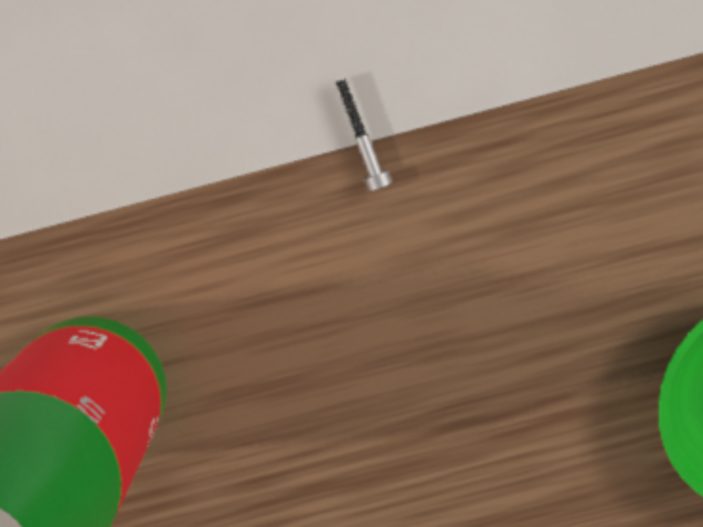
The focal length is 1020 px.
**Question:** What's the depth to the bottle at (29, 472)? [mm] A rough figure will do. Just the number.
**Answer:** 249

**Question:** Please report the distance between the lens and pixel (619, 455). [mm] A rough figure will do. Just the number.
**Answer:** 378

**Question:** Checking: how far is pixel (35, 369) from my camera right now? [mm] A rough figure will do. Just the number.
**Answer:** 297

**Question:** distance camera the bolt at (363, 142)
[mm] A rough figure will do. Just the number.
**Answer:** 346

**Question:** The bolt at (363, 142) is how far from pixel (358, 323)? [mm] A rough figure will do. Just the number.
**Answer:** 66

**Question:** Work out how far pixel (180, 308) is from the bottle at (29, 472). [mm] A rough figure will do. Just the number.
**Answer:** 120

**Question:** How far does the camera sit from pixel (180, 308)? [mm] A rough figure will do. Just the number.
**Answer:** 362

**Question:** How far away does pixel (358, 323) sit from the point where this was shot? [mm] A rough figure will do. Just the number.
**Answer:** 366

